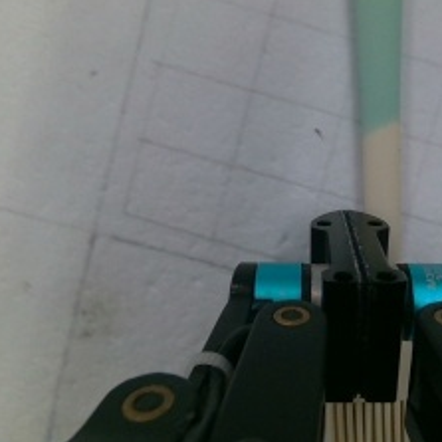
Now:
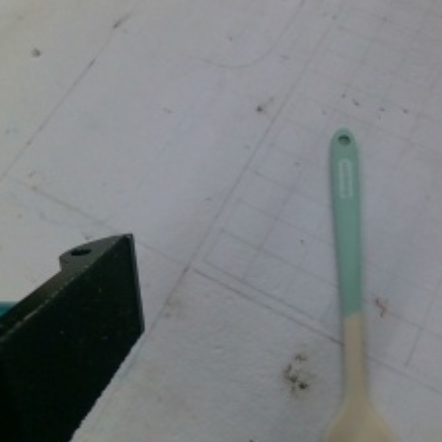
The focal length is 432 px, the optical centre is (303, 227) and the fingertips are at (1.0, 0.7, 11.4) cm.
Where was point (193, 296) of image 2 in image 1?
[124, 287]
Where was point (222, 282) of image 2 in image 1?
[174, 249]
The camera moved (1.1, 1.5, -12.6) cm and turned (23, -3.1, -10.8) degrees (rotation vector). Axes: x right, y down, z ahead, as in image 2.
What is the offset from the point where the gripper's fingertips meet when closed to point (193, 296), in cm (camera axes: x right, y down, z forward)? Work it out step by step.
Match in image 1: (124, 287)
Lens distortion: small
With the camera's turn undone = (124, 287) rotated by (-23, 3.1, 10.8) degrees = (103, 441)
Parallax in y = 441 - 296 = 145 px
Pixels from centre = 441 - 227 = 214 px
Depth = (focal length * move down - pixels from centre * move ahead) / parallax = (432 * 1.5 - 214 * (-12.6)) / 145 = (648 - (-2696.4)) / 145 = 3344.4 / 145 = 23.1 cm
Right of the camera = (x - centre x) * depth / focal length = (193 - 303) * 23.1 / 432 = -5.9 cm
Down from the camera = (y - centre y) * depth / focal length = (296 - 227) * 23.1 / 432 = 3.7 cm
From the fingertips = (right, down, depth) - fingertips = (-5.9, 3.7, 23.1) - (1.0, 0.7, 11.4) = (-6.9, 3.0, 11.7) cm
If I closed now, would that point be between the fingertips? no
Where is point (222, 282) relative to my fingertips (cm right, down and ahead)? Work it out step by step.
Match in image 1: (174, 249)
Lens distortion: small
With the camera's turn undone = (174, 249) rotated by (-23, 3.1, 10.8) degrees = (169, 408)
Parallax in y = 408 - 282 = 126 px
Pixels from centre = 408 - 227 = 181 px
Depth = (focal length * move down - pixels from centre * move ahead) / parallax = (432 * 1.5 - 181 * (-12.6)) / 126 = (648 - (-2280.6)) / 126 = 2928.6 / 126 = 23.2 cm
Right of the camera = (x - centre x) * depth / focal length = (222 - 303) * 23.2 / 432 = -4.4 cm
Down from the camera = (y - centre y) * depth / focal length = (282 - 227) * 23.2 / 432 = 3.0 cm
From the fingertips = (right, down, depth) - fingertips = (-4.4, 3.0, 23.2) - (1.0, 0.7, 11.4) = (-5.4, 2.3, 11.8) cm
If I closed now, would that point be between the fingertips? no
